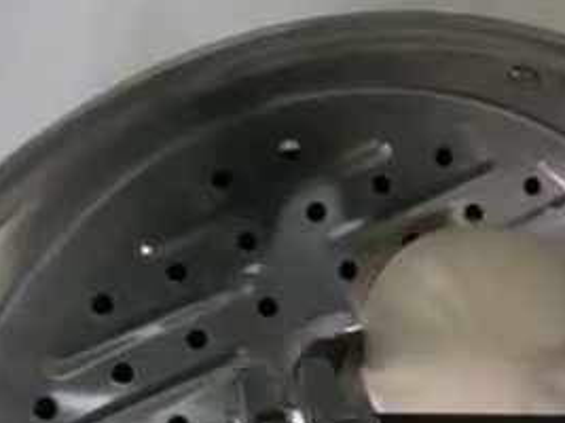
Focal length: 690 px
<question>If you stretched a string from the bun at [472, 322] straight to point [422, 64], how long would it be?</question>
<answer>around 86mm</answer>
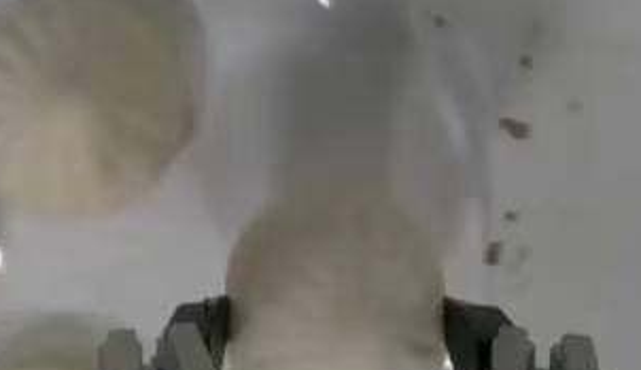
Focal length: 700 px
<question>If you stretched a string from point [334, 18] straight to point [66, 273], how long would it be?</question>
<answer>around 156mm</answer>
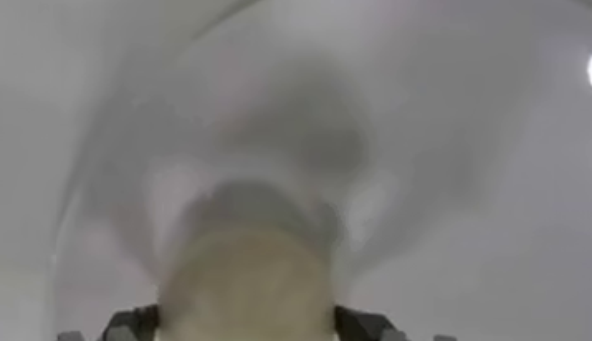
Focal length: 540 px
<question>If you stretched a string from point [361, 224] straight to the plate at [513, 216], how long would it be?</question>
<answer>around 70mm</answer>
